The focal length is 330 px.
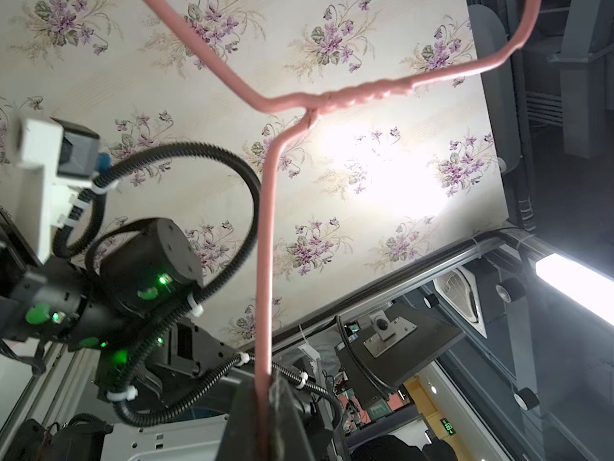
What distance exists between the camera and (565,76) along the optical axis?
1986 mm

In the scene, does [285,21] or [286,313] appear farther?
[286,313]

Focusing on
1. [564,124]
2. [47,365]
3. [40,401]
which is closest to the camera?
[40,401]

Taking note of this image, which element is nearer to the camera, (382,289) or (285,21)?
(285,21)

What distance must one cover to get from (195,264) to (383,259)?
580mm

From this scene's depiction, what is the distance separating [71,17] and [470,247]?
0.880 m

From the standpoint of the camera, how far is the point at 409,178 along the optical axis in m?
0.727

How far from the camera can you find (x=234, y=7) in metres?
0.508

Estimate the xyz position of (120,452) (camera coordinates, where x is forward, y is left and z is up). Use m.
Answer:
(0.362, 0.214, -0.237)

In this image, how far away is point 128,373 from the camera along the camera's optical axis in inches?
9.84

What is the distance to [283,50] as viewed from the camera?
1.828ft

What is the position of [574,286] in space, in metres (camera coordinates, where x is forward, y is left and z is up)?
(0.634, -0.450, -0.086)

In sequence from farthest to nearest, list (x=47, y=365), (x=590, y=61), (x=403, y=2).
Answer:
(x=590, y=61), (x=403, y=2), (x=47, y=365)

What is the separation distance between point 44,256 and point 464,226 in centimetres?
80.9

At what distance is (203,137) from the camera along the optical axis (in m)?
0.576

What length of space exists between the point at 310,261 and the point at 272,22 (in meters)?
0.454

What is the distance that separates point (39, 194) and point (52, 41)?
43.0 centimetres

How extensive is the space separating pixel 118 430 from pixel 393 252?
0.614 m

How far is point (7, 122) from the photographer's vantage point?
0.470 meters

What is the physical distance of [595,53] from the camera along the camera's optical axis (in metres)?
1.849

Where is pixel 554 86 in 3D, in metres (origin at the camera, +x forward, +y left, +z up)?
(2.184, -1.497, 0.837)

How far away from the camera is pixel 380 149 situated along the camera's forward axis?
0.685 m

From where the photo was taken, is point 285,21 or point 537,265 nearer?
point 285,21
